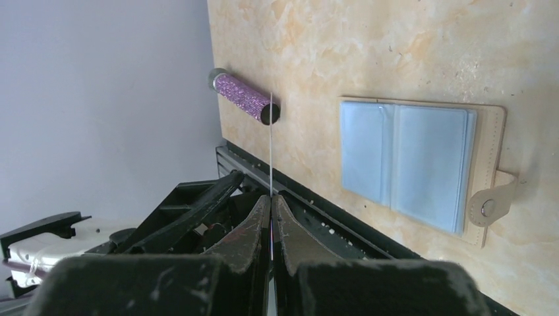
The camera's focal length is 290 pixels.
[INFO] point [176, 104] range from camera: 28 inches
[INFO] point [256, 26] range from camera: 18 inches
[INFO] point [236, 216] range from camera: 19 inches
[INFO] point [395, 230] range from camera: 11 inches
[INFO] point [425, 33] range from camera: 8 inches
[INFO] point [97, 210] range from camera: 27 inches
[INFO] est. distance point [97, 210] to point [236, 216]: 17 inches
